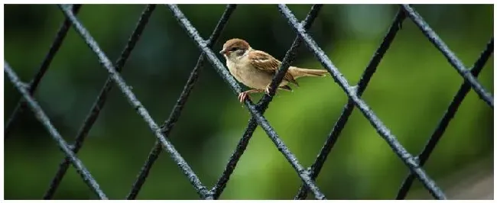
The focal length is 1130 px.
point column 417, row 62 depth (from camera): 1.89 m
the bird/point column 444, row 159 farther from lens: point column 444, row 159
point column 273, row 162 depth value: 1.85 m
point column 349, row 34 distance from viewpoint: 1.87 m
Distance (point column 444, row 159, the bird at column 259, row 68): 0.64 m
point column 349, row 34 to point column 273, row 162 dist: 0.25 m
